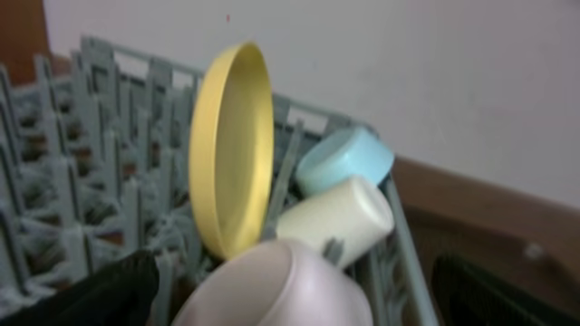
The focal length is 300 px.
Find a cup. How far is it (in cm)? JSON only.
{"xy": [345, 214], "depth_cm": 23.2}
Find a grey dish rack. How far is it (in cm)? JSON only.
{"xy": [95, 125], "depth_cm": 34.0}
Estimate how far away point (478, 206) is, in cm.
53.5
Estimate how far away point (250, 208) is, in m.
0.30
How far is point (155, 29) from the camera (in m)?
0.57
